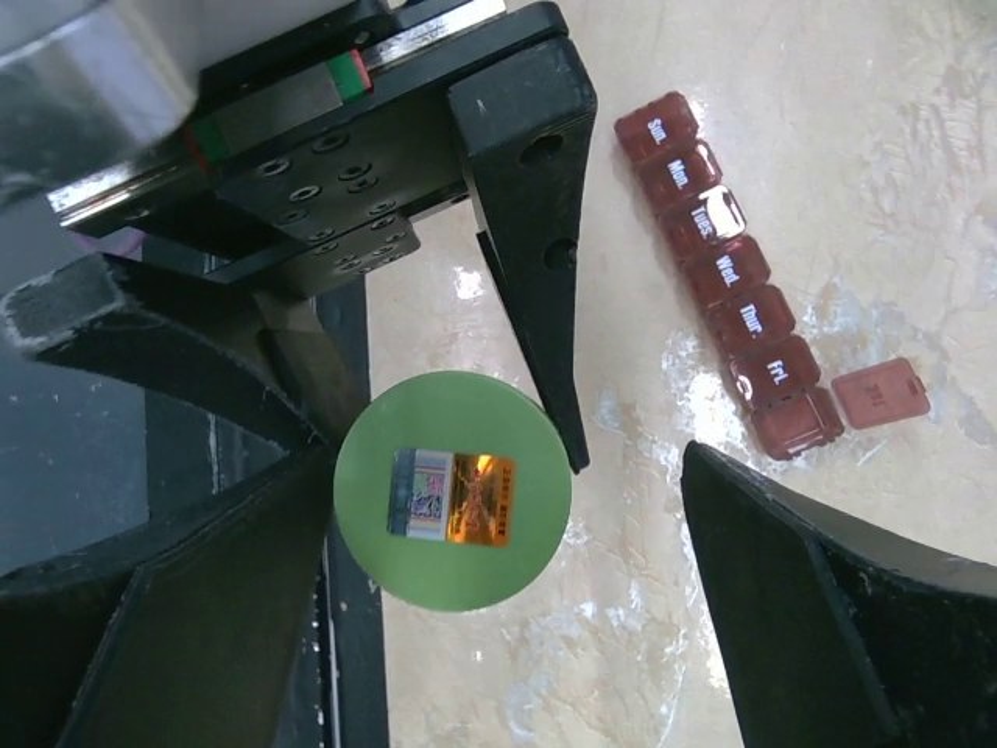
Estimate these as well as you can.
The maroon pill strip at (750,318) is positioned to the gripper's right.
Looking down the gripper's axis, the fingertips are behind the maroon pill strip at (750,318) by fourteen centimetres.
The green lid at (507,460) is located two centimetres from the end effector's fingertips.
